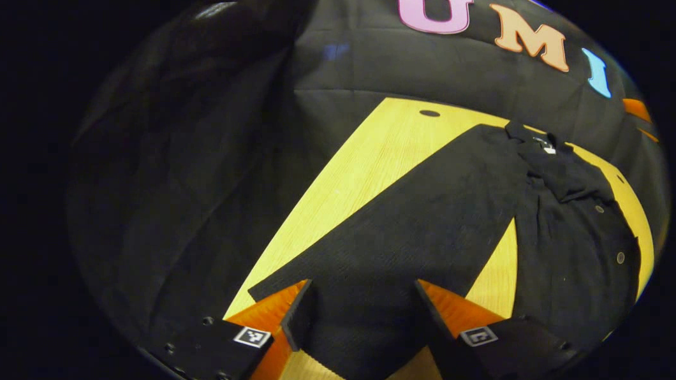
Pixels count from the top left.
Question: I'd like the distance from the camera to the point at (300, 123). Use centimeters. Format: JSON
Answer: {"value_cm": 84.3}

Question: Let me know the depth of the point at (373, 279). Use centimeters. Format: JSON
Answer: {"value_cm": 12.9}

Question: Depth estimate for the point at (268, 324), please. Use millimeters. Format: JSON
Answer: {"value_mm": 72}

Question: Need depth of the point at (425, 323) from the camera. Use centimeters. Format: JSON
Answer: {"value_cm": 7.9}

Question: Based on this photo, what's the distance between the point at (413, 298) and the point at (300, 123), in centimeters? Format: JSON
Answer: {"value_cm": 87.3}

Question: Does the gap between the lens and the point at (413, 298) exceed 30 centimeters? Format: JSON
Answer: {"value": false}

